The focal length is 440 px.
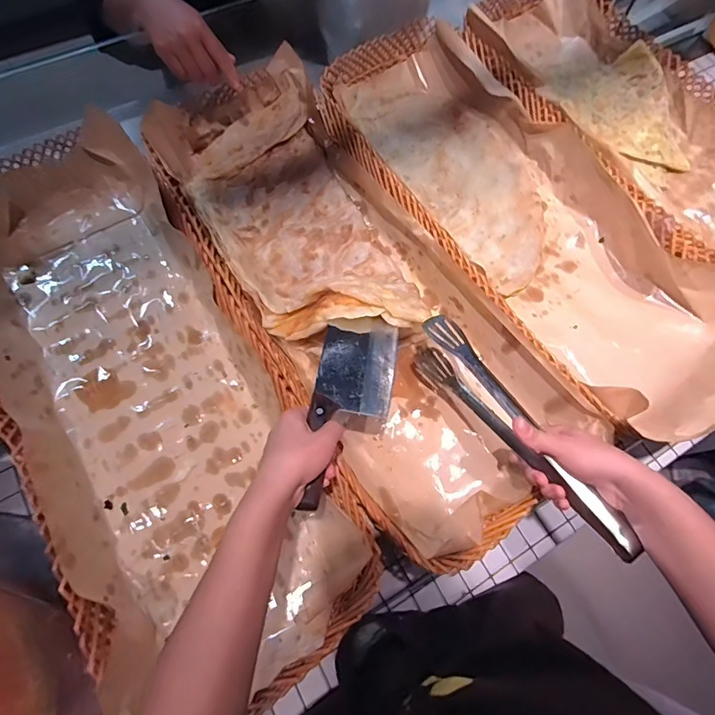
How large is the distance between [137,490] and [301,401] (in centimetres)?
24.3

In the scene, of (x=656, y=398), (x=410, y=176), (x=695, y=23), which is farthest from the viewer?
(x=695, y=23)

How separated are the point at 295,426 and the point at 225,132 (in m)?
0.58

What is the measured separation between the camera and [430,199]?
0.75 m

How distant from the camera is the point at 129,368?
0.62 meters

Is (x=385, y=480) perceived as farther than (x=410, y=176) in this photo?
No

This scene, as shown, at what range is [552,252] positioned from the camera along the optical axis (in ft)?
2.42

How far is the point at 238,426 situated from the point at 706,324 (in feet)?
2.29

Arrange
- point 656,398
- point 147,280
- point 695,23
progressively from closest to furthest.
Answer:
1. point 656,398
2. point 147,280
3. point 695,23

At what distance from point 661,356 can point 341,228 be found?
51.3 cm

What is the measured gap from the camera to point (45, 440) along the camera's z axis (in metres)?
0.54

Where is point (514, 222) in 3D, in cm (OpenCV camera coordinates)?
(26.7, -23.0, 74.9)

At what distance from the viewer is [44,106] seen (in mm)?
786

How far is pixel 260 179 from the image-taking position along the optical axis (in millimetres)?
735

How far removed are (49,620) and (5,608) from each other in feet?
0.15

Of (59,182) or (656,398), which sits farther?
(59,182)

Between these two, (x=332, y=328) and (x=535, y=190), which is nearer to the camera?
(x=332, y=328)

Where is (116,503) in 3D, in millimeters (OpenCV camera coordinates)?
(-307, 186, 559)

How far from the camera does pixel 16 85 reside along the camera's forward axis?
0.76m

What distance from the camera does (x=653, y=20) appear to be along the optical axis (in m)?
1.11

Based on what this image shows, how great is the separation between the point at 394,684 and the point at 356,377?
0.30 metres

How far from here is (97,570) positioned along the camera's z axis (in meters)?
0.50

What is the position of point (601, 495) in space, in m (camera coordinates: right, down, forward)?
(0.245, 0.138, 0.440)
